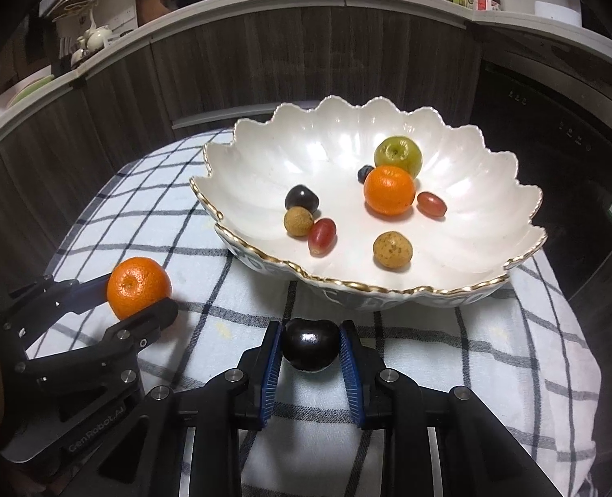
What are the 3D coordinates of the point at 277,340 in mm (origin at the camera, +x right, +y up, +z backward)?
(-12, -39, -101)

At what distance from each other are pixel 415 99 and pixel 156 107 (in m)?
0.847

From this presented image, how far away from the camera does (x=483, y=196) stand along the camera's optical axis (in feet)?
0.613

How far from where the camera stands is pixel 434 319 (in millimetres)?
145

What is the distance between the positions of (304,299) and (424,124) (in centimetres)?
24.7

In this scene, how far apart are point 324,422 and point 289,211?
0.475 feet

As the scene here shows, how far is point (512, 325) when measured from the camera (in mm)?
125

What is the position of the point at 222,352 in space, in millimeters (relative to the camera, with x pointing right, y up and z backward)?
(-53, -66, -142)

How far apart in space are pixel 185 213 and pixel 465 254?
0.264 meters

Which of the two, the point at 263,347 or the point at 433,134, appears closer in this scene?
the point at 263,347

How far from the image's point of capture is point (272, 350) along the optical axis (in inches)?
3.68

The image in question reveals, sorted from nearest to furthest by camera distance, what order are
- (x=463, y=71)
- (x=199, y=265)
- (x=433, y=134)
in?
(x=199, y=265) < (x=433, y=134) < (x=463, y=71)

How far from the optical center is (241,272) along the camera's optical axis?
0.187 meters

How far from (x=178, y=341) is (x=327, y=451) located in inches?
4.66

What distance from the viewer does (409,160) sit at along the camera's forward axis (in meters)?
0.205

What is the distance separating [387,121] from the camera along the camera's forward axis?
269 mm

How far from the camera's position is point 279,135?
0.262 meters

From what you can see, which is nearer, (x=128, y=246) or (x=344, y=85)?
(x=128, y=246)

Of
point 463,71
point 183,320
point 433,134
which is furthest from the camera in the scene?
point 463,71

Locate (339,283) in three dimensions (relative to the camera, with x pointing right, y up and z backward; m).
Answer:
(0.012, -0.013, -0.089)

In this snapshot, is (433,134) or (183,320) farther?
(433,134)

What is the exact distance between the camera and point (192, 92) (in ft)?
2.058

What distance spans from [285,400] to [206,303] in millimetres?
90
